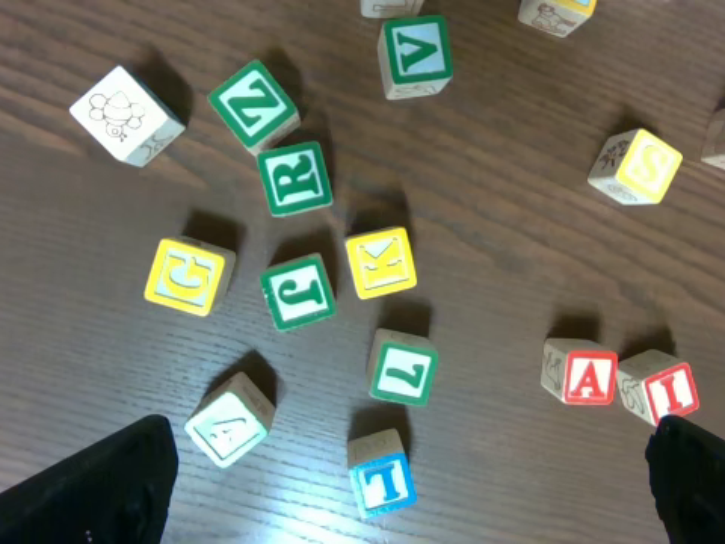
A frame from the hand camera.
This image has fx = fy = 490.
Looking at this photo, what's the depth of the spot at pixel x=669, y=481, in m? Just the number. 0.084
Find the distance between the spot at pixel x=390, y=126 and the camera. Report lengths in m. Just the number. 0.263
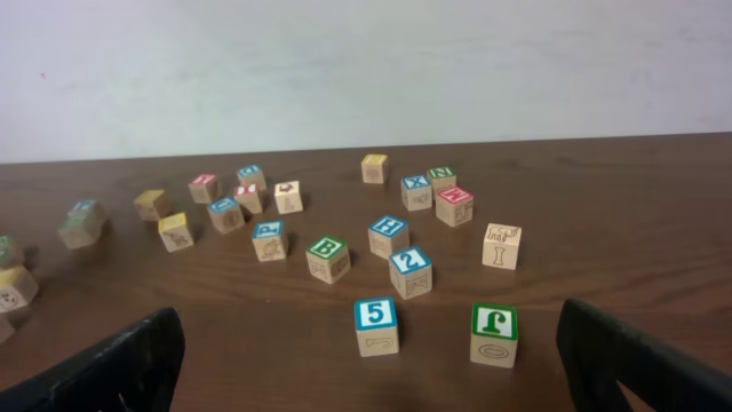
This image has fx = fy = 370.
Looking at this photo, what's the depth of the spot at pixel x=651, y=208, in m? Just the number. 0.396
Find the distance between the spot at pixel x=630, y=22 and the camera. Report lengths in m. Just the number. 0.483
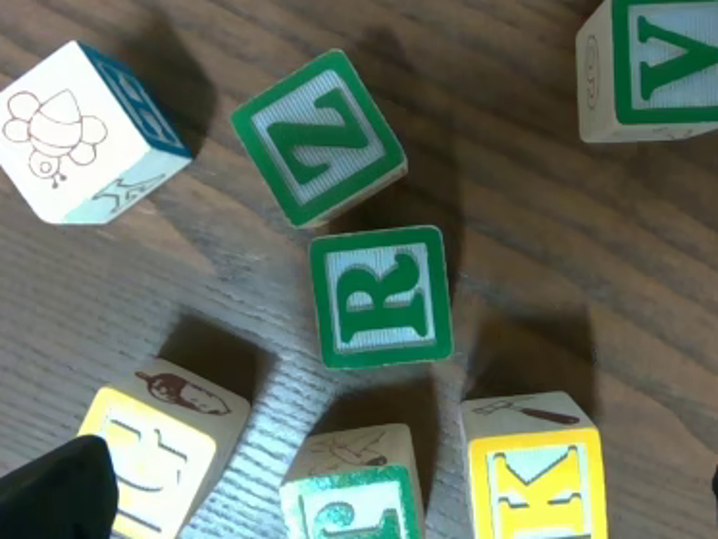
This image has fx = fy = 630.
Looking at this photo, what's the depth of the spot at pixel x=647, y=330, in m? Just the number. 0.163
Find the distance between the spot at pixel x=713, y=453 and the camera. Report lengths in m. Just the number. 0.164
